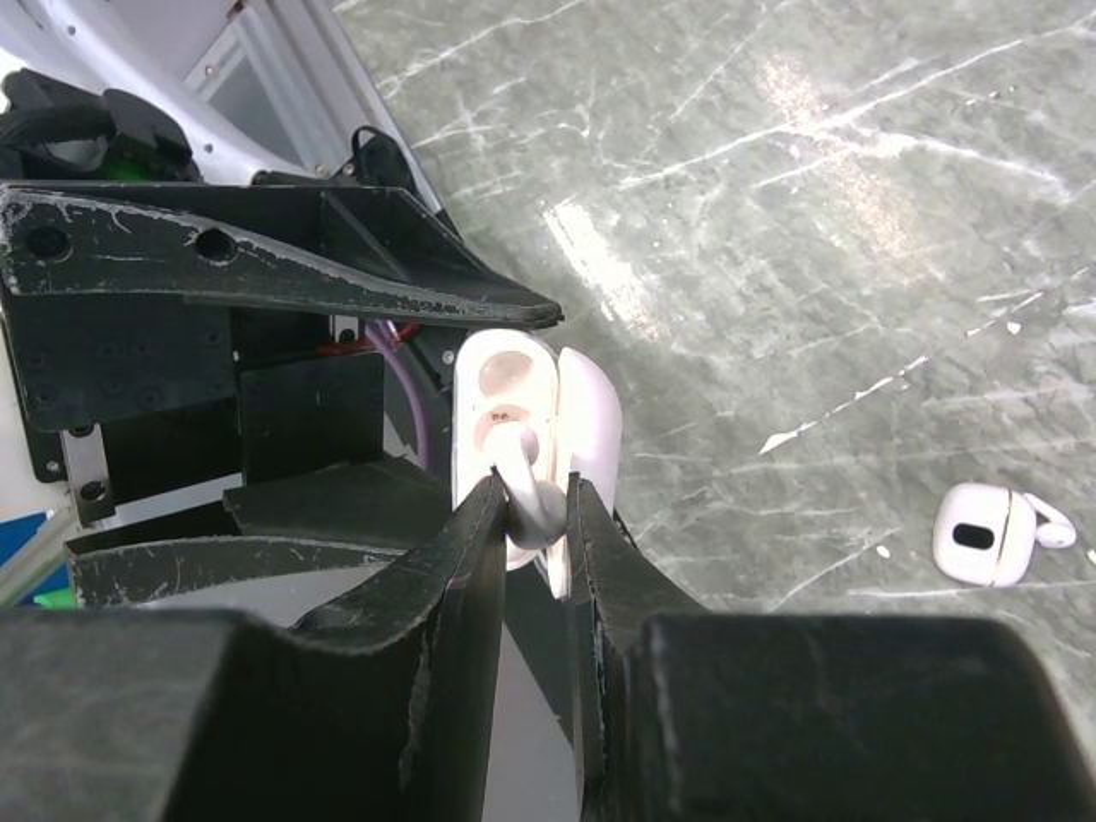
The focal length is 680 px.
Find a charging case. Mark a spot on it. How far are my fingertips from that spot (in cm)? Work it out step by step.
Where the fingertips would meet: pixel (536, 490), depth ≈ 14.9 cm
Charging case: pixel (983, 535), depth ≈ 35.0 cm
Ahead = object depth - fingertip depth = 35.0 - 14.9 = 20.1 cm
Right of the fingertips ≈ 22.7 cm
Down from the fingertips ≈ 4.9 cm
Straight-line distance = √(ahead² + right² + down²) = √(20.1² + 22.7² + 4.9²) = 30.7 cm
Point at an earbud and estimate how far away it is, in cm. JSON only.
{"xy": [1055, 531], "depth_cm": 34.8}
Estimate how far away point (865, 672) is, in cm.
3.2
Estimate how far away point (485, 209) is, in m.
0.49
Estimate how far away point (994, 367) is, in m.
0.37
